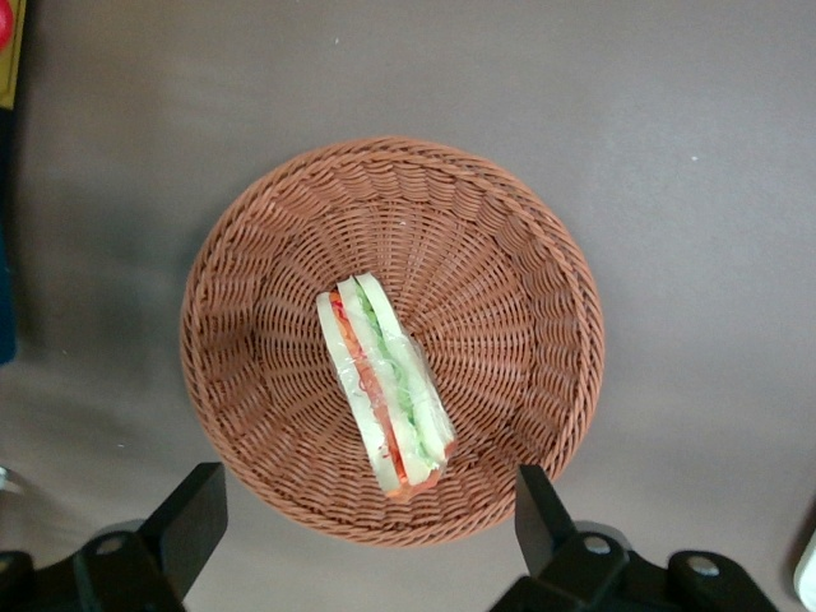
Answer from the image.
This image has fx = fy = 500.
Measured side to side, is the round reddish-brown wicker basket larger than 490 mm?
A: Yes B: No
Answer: B: No
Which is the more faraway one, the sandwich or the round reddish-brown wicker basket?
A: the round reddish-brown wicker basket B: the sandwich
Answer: A: the round reddish-brown wicker basket
